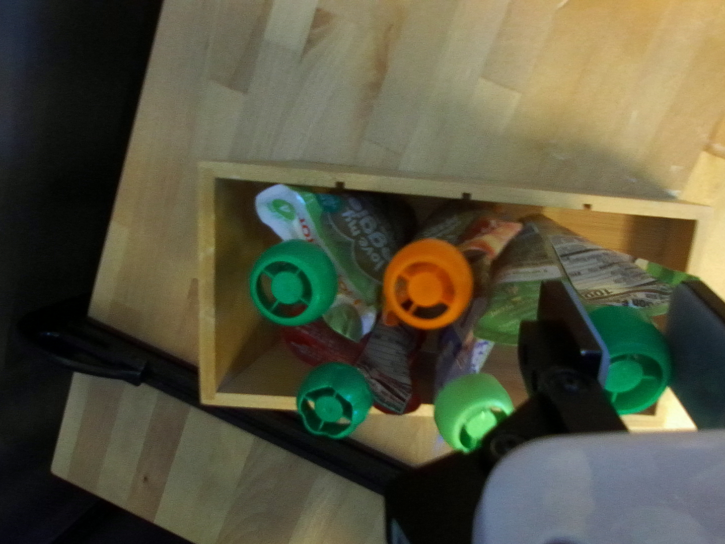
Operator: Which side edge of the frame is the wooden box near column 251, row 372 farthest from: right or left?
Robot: Right.
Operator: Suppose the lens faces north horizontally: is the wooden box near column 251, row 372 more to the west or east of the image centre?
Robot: West.
